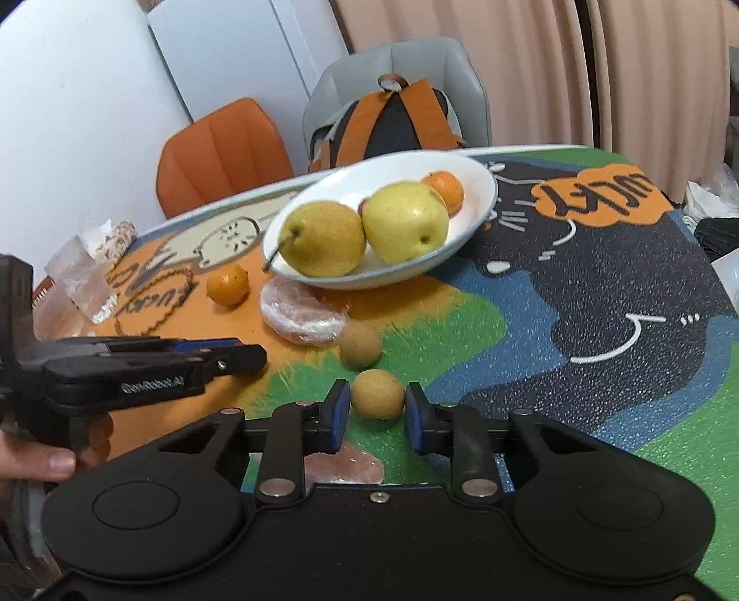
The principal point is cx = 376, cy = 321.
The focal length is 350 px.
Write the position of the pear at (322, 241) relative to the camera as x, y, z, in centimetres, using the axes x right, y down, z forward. (-3.8, -4.2, 22.1)
